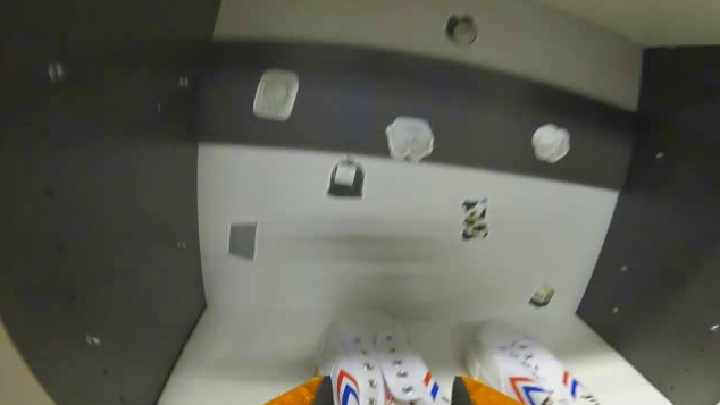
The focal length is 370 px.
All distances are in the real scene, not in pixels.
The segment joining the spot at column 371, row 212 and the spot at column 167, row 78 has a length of 23 centimetres.
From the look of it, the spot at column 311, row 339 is 33 centimetres from the camera.
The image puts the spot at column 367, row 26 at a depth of 29 centimetres.
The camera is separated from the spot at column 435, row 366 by 30 centimetres.
